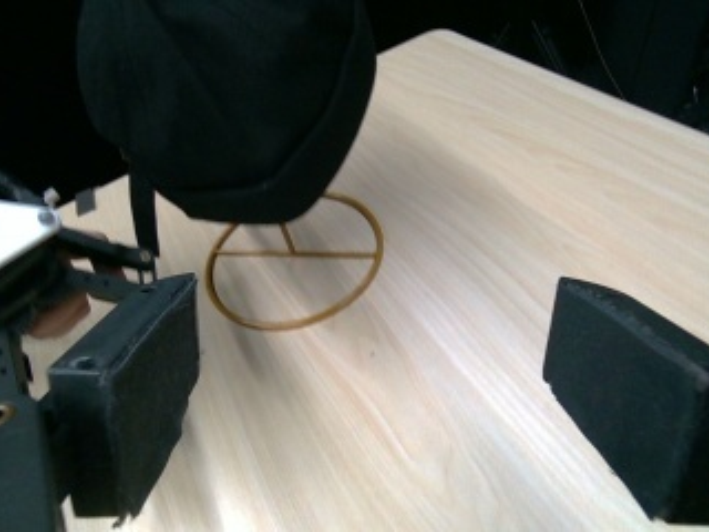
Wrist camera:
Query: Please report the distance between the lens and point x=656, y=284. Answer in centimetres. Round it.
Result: 34
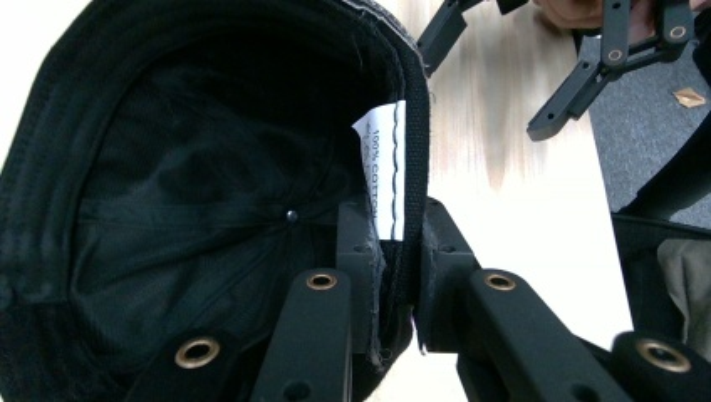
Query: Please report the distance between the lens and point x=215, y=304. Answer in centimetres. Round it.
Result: 17
